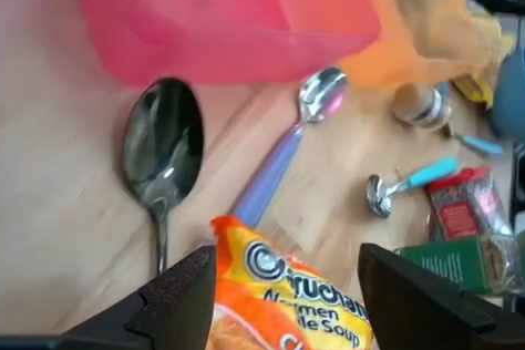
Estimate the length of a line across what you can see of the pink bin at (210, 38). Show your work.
Physical size ≈ 16.9 cm
Opposite edges: (93, 39), (374, 39)
Size in pixels = 374 − 93 = 281 px
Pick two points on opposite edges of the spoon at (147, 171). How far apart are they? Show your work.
Physical size ≈ 3.9 cm
Opposite edges: (121, 166), (194, 182)
Size in pixels = √((194 − 121)² + (182 − 166)²) = 75 px
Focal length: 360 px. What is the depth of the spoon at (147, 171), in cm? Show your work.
Distance = focal length × physical size ÷ size in pixels = 360 × 3.9 ÷ 75 = 18.7 cm
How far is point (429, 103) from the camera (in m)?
0.35
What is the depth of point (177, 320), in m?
0.07
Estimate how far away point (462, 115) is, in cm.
47.8
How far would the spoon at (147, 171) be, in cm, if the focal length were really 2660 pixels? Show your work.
Distance = focal length × physical size ÷ size in pixels = 2660 × 3.9 ÷ 75 = 138.3 cm
